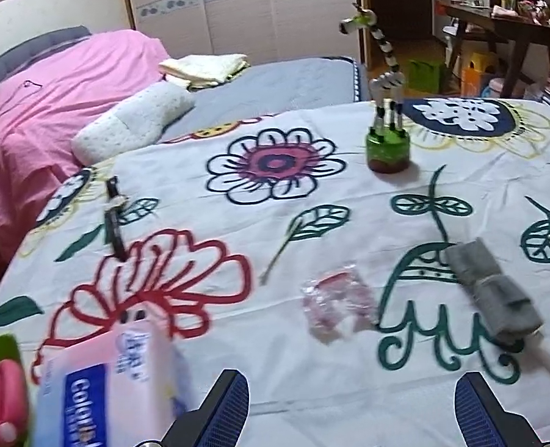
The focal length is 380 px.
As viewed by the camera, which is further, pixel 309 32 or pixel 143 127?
pixel 309 32

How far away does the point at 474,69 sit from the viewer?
2.277 meters

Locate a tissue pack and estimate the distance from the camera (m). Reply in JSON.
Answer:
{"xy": [105, 401], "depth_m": 0.160}

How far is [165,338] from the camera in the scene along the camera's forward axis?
0.206 meters

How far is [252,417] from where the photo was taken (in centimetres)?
19.1

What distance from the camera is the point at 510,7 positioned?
1857 millimetres

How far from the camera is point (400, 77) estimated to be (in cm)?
31.3

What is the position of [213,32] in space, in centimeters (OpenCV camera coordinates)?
(-68.9, -192.9, 342.8)

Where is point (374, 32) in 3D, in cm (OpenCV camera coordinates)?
(7.7, -16.8, 28.9)

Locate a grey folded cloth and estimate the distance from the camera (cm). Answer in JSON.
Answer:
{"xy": [495, 291], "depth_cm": 19.9}

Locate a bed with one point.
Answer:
(44, 108)

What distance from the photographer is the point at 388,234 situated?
282 millimetres

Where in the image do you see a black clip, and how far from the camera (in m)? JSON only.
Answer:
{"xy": [114, 218], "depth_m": 0.364}

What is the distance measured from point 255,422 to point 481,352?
0.459 feet

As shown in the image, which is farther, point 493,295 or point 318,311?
point 318,311

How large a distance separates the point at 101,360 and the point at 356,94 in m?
1.695

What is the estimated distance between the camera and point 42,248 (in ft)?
1.274

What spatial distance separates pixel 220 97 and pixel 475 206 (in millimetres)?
1824

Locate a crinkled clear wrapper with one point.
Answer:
(340, 300)

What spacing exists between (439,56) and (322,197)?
13.244 ft

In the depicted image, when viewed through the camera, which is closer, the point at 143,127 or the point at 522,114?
the point at 522,114

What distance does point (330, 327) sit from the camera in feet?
0.738
